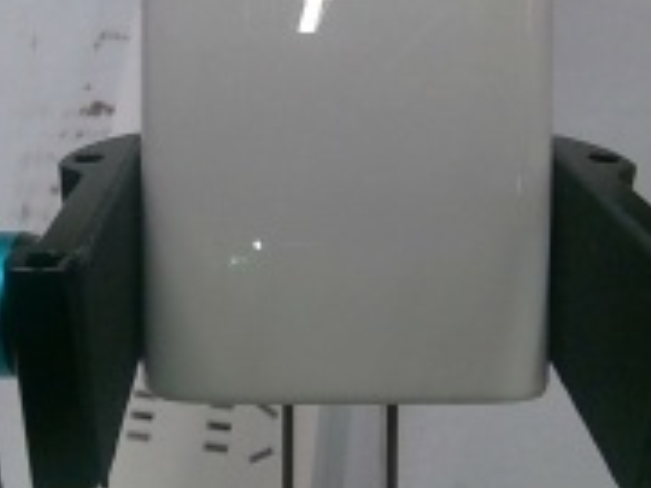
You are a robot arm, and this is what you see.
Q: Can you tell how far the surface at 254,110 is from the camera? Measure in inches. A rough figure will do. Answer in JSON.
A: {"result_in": 4}
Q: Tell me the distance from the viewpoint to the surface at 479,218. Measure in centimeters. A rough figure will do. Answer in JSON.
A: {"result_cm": 10}
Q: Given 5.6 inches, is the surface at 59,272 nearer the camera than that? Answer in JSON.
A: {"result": true}
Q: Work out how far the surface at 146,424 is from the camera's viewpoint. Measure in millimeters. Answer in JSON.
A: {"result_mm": 246}
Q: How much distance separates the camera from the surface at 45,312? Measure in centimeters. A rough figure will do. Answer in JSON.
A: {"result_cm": 8}
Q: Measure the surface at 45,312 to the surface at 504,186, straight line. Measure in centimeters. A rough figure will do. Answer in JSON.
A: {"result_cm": 6}
